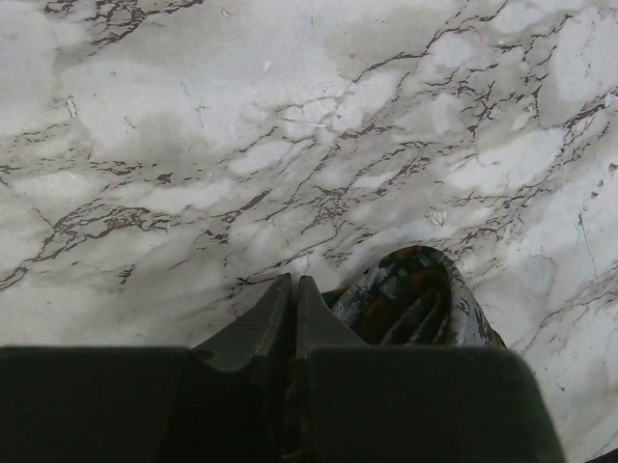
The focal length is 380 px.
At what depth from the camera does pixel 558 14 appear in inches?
7.03

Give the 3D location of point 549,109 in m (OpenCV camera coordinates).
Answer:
(0.119, -0.063, 0.187)

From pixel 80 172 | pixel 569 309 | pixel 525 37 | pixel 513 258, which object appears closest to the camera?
pixel 80 172

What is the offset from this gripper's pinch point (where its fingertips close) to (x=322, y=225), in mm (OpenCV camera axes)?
(11, -23, 5)

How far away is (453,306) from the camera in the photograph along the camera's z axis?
0.148m

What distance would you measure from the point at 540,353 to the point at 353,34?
0.653 feet

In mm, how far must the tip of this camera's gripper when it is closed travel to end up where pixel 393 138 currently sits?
73

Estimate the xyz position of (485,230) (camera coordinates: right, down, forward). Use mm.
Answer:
(85, -3, 185)

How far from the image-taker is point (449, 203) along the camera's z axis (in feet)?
0.573

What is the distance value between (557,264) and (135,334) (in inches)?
8.41

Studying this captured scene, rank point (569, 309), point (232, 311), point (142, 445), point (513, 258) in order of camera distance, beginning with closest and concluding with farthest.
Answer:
point (142, 445), point (232, 311), point (513, 258), point (569, 309)

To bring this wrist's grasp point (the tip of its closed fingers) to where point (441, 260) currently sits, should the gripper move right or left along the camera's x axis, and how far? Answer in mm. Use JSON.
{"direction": "right", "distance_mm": 62}

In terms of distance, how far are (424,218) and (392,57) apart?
0.070m

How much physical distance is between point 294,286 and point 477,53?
130mm

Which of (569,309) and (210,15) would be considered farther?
(569,309)

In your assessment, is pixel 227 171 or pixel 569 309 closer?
pixel 227 171

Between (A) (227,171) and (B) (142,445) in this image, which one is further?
(A) (227,171)

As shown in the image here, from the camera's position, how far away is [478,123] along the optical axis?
17.3 cm

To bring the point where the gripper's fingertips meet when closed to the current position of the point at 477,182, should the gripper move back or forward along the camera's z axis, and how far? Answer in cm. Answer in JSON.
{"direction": "forward", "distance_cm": 3.0}

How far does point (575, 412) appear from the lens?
23.8 cm

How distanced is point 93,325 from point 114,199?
0.147 feet

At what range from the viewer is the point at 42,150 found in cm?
11.7

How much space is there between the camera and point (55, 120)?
11.6 cm

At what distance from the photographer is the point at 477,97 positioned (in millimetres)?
170

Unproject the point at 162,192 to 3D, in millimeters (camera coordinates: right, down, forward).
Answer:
(-52, -15, 131)

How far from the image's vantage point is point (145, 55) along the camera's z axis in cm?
12.2

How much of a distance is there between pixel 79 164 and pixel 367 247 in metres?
0.111
